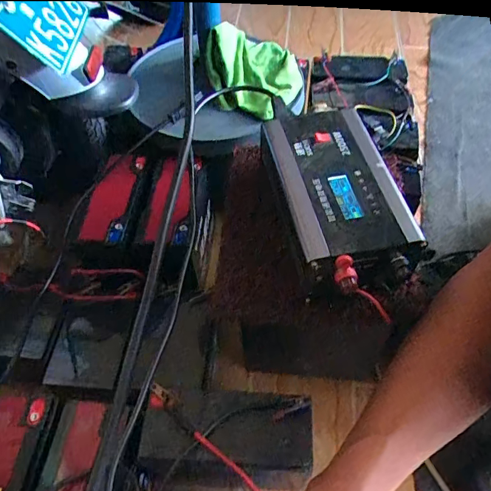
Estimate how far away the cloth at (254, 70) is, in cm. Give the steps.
Opposite edges: (225, 21), (225, 110)
Actual size ≈ 14.2 cm
Apparent size = 110 - 21 = 89 px
Focal length ≈ 440 px
Depth = focal length * actual size / apparent size = 440 * 14.2 / 89 = 70.2 cm
